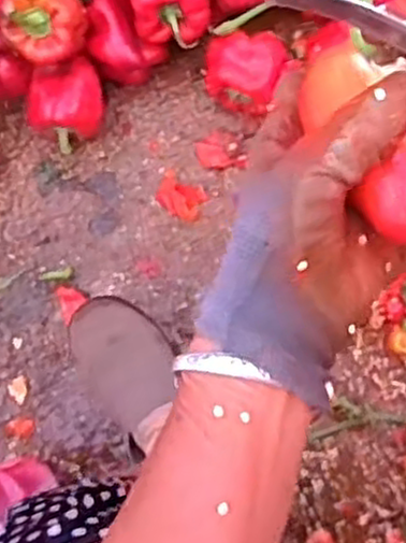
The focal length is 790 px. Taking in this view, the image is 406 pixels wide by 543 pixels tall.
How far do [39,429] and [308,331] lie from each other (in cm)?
58.0

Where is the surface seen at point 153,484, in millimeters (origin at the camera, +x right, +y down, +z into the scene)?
(-18, 79, 313)

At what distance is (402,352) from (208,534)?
1.713ft

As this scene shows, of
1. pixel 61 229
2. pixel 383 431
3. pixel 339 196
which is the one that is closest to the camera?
pixel 339 196

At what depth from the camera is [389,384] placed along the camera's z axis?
2.635ft

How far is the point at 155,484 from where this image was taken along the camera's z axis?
1.025ft

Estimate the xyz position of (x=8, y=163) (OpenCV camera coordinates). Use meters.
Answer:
(-0.218, -0.123, 0.904)

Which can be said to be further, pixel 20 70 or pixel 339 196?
pixel 20 70

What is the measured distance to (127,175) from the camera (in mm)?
882

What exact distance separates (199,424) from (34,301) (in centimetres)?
57.9

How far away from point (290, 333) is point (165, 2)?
0.55 metres

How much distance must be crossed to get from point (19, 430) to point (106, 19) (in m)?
0.43

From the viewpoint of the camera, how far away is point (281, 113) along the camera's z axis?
1.149ft

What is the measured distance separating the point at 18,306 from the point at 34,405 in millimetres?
104

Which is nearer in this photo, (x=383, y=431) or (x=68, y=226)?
(x=383, y=431)

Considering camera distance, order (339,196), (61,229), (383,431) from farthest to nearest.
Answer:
1. (61,229)
2. (383,431)
3. (339,196)

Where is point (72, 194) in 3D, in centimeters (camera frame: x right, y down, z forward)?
(-14.3, -8.7, 88.6)

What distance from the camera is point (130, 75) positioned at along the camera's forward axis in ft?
2.76

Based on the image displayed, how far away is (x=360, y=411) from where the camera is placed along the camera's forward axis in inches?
31.13

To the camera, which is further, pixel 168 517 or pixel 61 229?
pixel 61 229

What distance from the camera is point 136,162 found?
882mm

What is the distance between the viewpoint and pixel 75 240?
871 mm

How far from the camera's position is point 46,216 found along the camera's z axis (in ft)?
2.90
